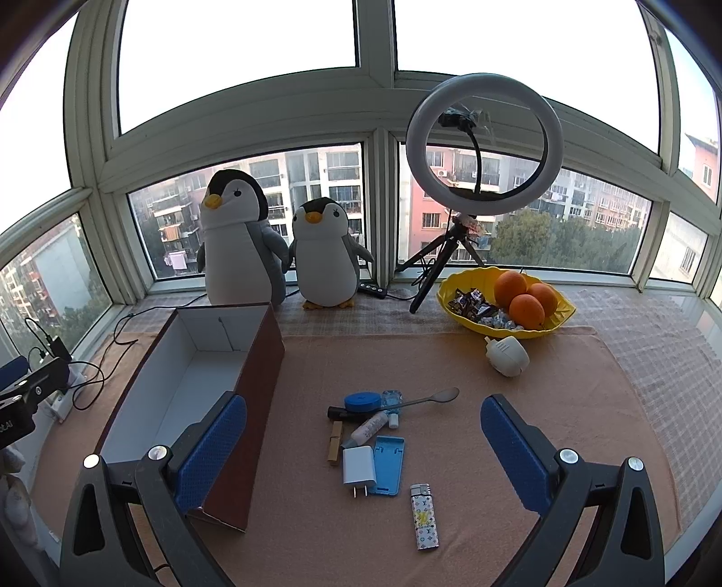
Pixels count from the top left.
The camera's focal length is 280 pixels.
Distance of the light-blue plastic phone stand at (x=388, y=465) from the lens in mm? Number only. 301
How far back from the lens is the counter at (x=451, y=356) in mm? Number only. 445
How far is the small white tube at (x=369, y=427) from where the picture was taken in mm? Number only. 330
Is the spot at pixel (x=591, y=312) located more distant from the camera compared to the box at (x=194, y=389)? Yep
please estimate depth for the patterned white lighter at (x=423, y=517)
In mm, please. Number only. 239
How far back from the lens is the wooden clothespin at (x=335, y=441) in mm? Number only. 323
